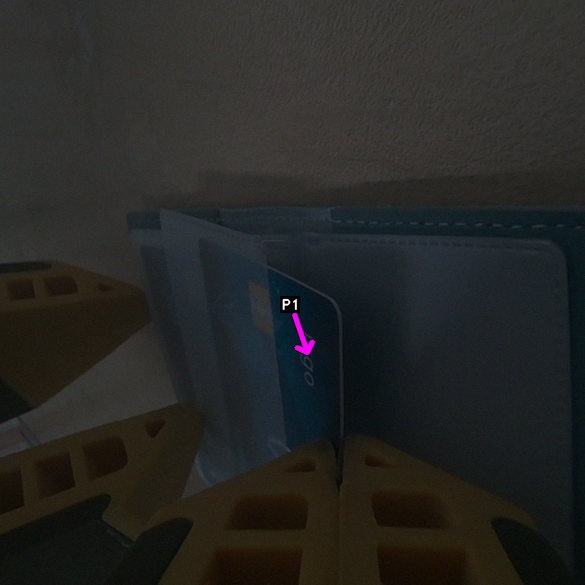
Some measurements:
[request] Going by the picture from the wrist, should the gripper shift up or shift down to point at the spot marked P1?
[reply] up
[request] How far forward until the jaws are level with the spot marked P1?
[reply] 1.2 centimetres
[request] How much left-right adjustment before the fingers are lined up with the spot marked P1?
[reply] left 0.7 centimetres
